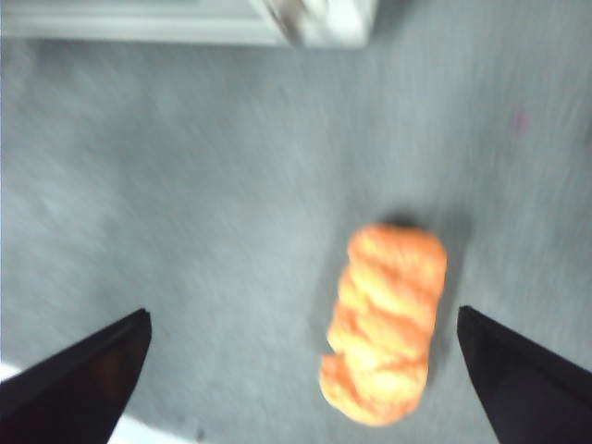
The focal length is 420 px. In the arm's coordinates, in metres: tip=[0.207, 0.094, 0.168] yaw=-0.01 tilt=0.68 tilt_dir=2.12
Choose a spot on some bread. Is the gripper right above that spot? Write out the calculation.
Bread: at (384, 324)
Spot straight below the gripper: (386, 312)
Error right in the picture: about -0.001 m
Error up in the picture: about -0.006 m
Picture right, in the arm's axes = (cos(yaw), sin(yaw)) = (cos(-0.01), sin(-0.01)) = (1.000, -0.010)
Picture up, in the arm's axes = (-sin(yaw), cos(yaw)) = (0.010, 1.000)
Move = error right * picture right + error up * picture up = -0.001 * (1.000, -0.010) + (-0.006) * (0.010, 1.000) = (-0.001, -0.006) m
Target = tip + move = (0.207, 0.094) + (-0.001, -0.006) = (0.206, 0.088) m
Length of the move = sqrt((-0.001)^2 + (-0.006)^2) = 0.006 m
Lined up (within 0.02 m)? 0.006 < 0.02, so yes
